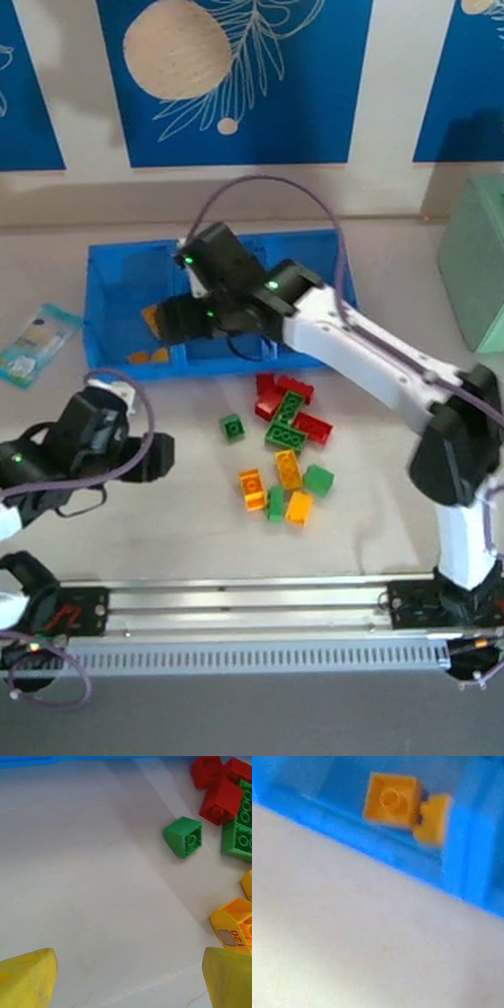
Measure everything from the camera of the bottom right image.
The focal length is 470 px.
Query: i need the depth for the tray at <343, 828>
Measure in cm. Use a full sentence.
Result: The range from the camera to the tray at <343, 828> is 27.8 cm.
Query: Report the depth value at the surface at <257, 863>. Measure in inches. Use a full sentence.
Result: Measured from the camera, the surface at <257, 863> is 14.2 in away.
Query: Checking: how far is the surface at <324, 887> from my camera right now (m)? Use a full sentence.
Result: Relative to the camera, the surface at <324, 887> sits at a depth of 0.340 m.
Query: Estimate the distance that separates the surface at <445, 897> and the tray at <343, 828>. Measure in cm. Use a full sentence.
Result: As the crow flies, the surface at <445, 897> to the tray at <343, 828> is 8.3 cm.
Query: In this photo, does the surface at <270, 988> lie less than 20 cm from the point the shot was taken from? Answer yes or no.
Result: No.
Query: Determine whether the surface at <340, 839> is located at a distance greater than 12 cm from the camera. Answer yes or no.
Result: Yes.
